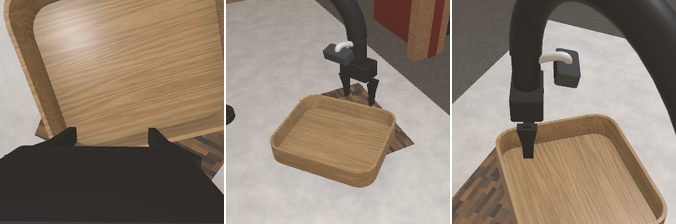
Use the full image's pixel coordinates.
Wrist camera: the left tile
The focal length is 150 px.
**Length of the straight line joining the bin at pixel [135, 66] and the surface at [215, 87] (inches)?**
5.3 inches.

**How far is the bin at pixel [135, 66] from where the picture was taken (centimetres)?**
24.1 centimetres.

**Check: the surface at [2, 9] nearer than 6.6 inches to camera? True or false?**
False.

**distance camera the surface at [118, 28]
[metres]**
0.232 metres.

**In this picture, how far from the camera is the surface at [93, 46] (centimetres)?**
24.2 centimetres.

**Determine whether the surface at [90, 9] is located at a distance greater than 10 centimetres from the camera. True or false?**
True.

